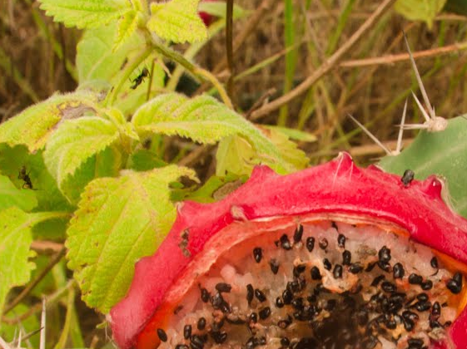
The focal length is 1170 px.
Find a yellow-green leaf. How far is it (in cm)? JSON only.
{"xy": [118, 230], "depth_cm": 21.0}
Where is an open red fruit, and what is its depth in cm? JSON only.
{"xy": [311, 319], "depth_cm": 21.5}
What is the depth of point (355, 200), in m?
0.200
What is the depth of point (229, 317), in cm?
21.2
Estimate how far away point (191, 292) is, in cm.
21.2
